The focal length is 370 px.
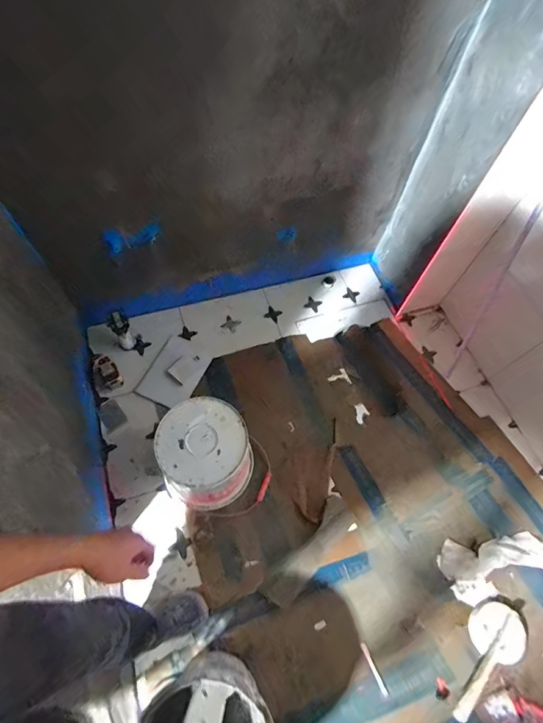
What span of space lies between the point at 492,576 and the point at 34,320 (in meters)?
1.71

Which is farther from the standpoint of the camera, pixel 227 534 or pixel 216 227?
pixel 216 227

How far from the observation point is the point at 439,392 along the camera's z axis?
1.67 m

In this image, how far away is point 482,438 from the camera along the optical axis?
5.290 ft

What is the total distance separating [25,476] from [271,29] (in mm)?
1156

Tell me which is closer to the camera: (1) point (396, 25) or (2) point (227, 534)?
(1) point (396, 25)

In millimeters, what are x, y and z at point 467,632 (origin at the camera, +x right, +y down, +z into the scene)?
(617, 855, 1178)

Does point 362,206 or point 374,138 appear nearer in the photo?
point 374,138

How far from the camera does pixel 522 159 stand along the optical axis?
121.1 centimetres

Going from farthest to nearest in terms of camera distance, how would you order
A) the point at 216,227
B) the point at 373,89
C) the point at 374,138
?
the point at 216,227, the point at 374,138, the point at 373,89

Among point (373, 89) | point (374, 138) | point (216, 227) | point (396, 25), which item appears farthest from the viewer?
point (216, 227)

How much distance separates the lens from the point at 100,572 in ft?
1.75

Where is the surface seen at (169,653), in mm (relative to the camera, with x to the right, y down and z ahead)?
(-304, 876, 1118)

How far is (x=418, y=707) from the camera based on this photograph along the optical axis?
107.7cm

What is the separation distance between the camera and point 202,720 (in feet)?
2.93

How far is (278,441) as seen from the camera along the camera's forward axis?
1.47 m

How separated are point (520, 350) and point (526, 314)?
14.9 centimetres

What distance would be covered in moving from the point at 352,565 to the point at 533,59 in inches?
59.86

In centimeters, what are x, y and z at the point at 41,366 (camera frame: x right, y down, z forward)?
(-65.4, 1.5, 106.3)

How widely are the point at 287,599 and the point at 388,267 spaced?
1460 millimetres

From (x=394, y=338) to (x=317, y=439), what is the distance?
2.055ft

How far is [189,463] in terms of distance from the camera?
3.518ft

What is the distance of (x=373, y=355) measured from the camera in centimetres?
169.3
